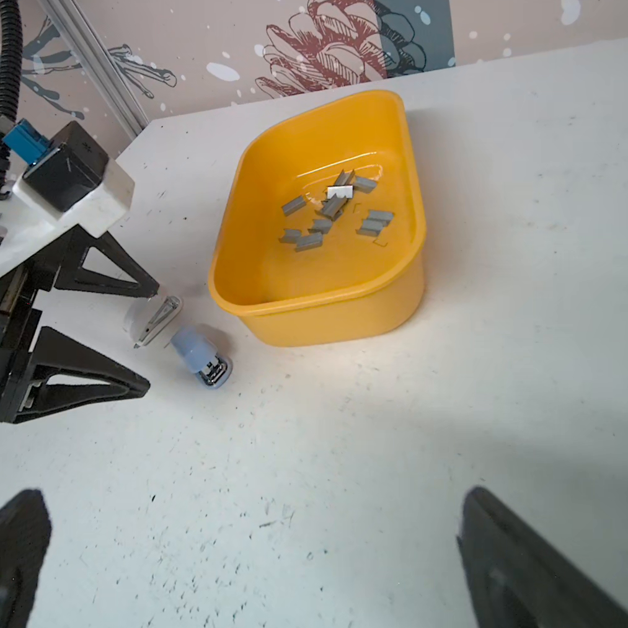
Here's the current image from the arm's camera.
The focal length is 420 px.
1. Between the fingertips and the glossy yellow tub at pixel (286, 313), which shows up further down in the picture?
The fingertips
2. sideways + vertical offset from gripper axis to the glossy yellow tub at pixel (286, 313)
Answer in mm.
right: 25, then down: 66
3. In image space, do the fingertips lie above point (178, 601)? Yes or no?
Yes
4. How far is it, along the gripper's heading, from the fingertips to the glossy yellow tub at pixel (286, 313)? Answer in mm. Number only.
180
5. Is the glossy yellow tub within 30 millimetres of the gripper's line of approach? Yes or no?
No
